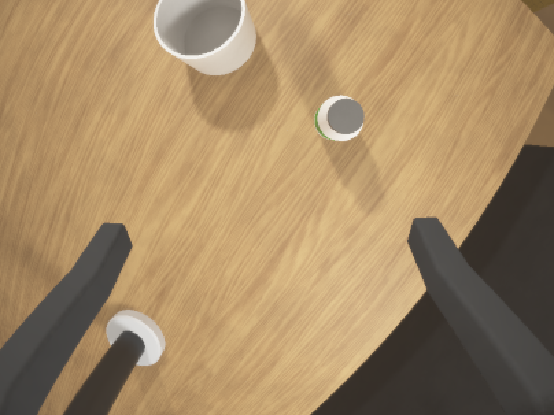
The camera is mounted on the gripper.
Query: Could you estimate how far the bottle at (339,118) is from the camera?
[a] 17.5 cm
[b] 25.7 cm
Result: b
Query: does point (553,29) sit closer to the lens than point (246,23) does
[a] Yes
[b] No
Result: b
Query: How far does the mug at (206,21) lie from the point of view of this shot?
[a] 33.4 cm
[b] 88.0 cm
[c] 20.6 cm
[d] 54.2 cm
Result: a
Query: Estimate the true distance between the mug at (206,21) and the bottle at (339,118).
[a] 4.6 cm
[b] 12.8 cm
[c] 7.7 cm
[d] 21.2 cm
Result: d
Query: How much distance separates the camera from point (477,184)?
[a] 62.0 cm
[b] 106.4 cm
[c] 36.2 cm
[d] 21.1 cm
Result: c
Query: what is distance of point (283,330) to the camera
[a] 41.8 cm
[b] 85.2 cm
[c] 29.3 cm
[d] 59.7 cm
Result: a
